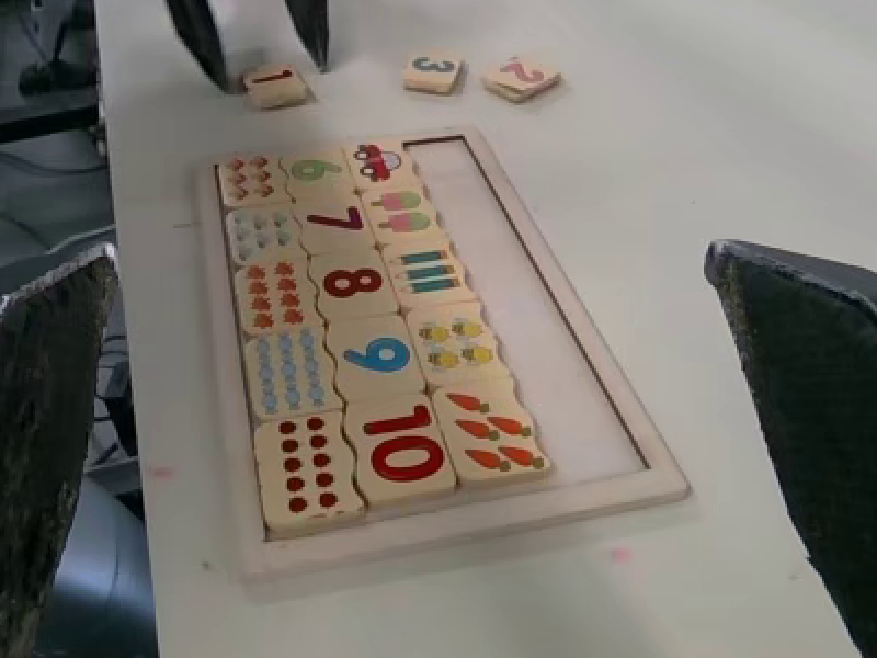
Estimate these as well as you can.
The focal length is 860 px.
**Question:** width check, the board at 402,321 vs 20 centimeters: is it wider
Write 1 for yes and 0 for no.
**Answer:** 0

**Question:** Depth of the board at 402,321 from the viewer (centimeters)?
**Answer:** Maybe 29.2 centimeters.

